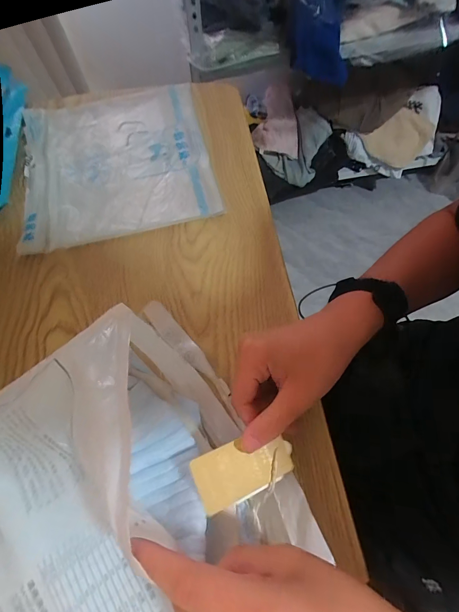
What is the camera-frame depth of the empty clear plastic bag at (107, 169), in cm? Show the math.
Edges: (18, 243), (222, 200)
Physical span across the view ≈ 30.9 cm
Span in pixels = √((222 - 18)² + (243 - 200)²) = 208 px
Focal length ≈ 310 px
Depth = focal length · physical span / span in pixels = 310 · 30.9 / 208 = 46.1 cm
